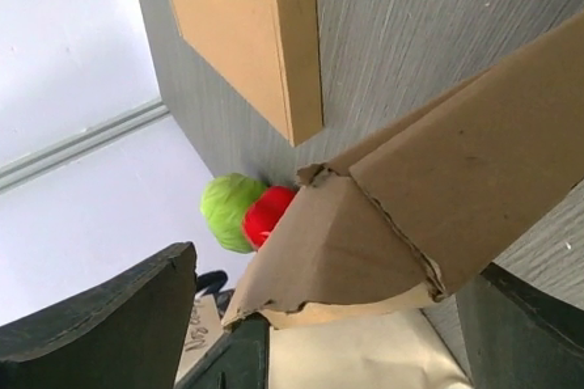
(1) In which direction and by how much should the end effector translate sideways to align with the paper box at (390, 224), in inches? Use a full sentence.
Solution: I need to move sideways to line up with the paper box at (390, 224), and the move is 0.6 inches right.
